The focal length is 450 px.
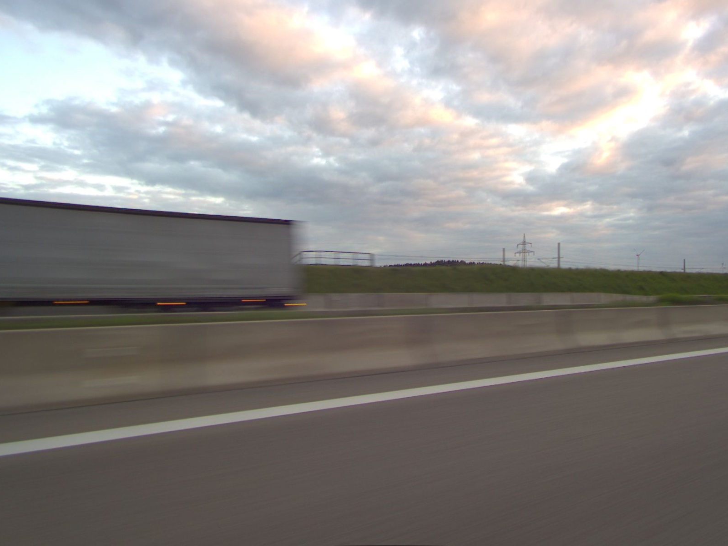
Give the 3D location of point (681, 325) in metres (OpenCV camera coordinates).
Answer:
(7.89, 1.24, 10.63)

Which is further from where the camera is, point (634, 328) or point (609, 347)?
point (634, 328)

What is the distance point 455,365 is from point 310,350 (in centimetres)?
232

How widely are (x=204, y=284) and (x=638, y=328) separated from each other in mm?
14106

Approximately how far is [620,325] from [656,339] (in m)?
1.04

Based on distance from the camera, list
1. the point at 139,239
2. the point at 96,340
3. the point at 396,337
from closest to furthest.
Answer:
the point at 96,340 < the point at 396,337 < the point at 139,239

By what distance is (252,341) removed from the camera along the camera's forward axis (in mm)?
6082

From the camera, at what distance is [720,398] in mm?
5272

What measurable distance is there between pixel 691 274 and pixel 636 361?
2380 inches

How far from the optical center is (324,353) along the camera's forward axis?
6.49m

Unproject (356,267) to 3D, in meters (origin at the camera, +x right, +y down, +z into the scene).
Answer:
(-0.48, -0.38, 33.49)

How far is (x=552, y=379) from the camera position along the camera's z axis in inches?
243

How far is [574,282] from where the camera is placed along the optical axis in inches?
1644

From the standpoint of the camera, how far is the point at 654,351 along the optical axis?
8.45 m

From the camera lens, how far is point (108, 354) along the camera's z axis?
211 inches

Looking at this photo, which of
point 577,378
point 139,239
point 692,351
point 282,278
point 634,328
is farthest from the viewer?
point 282,278

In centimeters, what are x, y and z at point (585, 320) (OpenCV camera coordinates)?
(465, 95, 909)

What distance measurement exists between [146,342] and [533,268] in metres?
41.4

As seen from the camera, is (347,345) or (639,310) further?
(639,310)

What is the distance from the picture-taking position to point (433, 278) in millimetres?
35458

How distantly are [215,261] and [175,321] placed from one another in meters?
12.0

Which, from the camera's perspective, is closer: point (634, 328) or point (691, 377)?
point (691, 377)

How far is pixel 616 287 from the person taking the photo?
1738 inches
